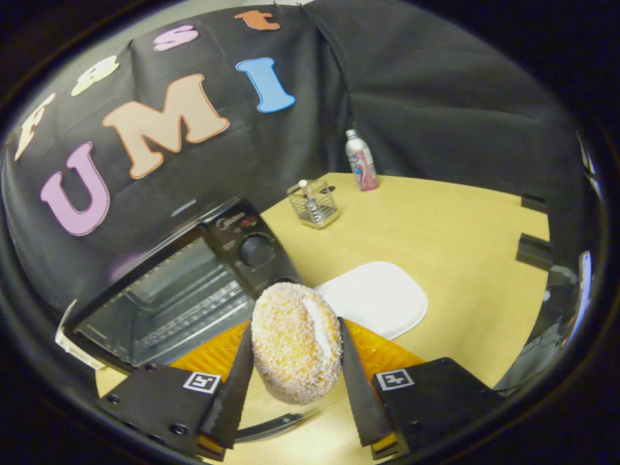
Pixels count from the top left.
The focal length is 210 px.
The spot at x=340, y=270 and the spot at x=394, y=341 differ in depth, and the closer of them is the spot at x=394, y=341.
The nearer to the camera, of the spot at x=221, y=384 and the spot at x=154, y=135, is the spot at x=221, y=384.
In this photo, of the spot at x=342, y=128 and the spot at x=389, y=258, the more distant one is the spot at x=342, y=128.
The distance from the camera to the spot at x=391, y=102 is 68cm.
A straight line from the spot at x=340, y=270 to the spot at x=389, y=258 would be 9cm long.
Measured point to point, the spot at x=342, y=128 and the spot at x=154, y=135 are 73cm apart.
